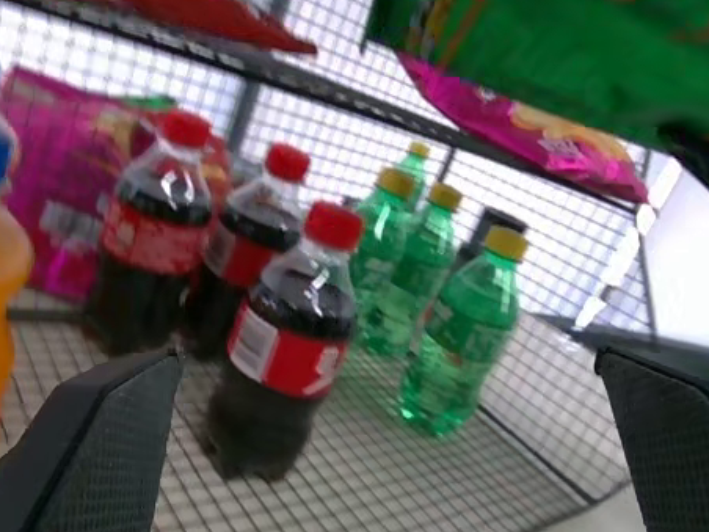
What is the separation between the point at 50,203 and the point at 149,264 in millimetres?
129

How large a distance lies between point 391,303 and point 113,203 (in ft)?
0.811

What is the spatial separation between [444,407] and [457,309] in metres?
0.075

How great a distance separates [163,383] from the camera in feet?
0.306

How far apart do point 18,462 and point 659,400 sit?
0.267 feet

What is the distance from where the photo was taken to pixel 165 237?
1.191 ft

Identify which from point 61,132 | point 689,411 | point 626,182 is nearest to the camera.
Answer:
point 689,411

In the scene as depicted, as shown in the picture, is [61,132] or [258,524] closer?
[258,524]

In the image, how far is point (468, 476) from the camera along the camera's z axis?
0.429 metres

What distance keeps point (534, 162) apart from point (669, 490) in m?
0.286

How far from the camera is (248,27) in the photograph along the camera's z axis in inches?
7.59

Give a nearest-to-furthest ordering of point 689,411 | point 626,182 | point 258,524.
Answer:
point 689,411 < point 258,524 < point 626,182

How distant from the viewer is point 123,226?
0.358m

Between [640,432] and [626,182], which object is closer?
[640,432]

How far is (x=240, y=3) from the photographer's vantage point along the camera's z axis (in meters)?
0.191

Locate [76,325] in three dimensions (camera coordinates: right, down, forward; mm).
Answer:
(-185, 40, 403)

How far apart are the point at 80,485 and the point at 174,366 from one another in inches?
1.39

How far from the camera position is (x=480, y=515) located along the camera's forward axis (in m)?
0.390

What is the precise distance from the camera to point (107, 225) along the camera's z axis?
364mm

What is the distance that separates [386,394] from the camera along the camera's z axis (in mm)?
496

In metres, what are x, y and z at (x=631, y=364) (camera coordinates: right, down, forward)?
(0.042, 0.015, 0.094)

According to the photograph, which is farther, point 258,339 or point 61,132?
point 61,132

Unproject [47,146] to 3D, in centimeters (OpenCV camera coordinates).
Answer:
(-22.5, -8.8, 45.1)
